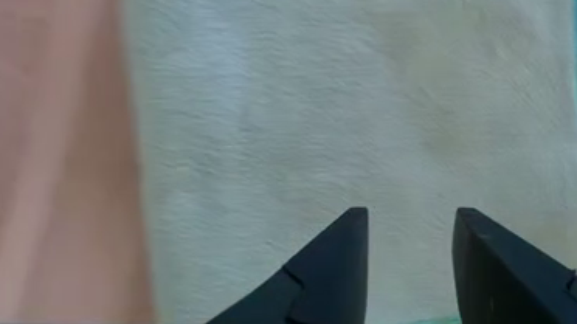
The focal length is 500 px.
Between point (487, 138) and point (211, 31), the greater distance from the camera belongs to point (487, 138).
The segment joining point (408, 112) and point (213, 61) has a length of 90 mm.
The estimated depth of point (396, 61) from the camera is 222 mm.
The range from the camera to point (551, 188) is 236 mm.
Point (396, 61) and point (551, 188) sit about 103 mm from each other.
Point (391, 224) has a depth from the camera of 232 mm.
Straight-line distance, point (487, 138) to point (391, 224): 62 mm.
